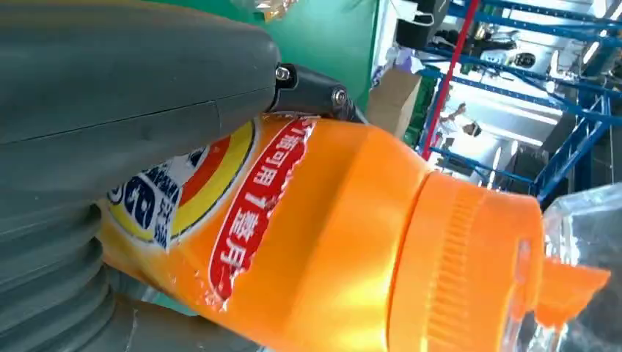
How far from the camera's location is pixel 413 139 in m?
3.090
